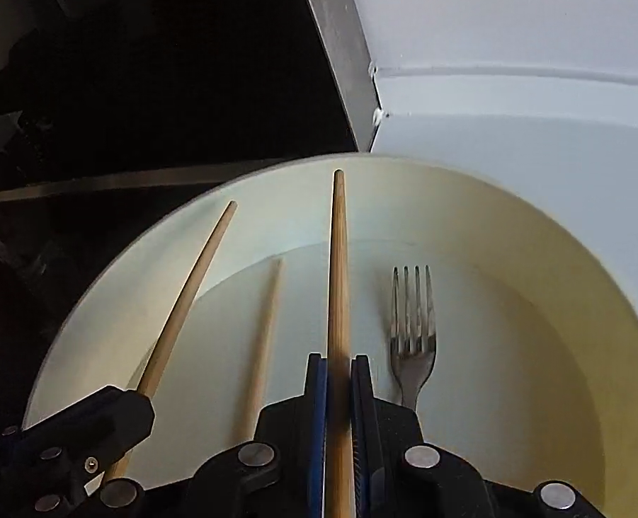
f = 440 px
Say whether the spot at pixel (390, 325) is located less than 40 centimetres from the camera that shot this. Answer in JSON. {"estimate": true}
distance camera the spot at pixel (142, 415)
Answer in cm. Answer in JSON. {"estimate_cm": 13.6}
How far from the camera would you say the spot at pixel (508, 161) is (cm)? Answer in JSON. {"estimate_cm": 28.9}
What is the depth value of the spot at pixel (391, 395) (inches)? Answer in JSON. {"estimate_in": 7.5}
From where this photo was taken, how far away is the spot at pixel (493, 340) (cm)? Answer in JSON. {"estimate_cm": 19.2}
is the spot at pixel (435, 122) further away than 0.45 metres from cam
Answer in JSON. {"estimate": false}
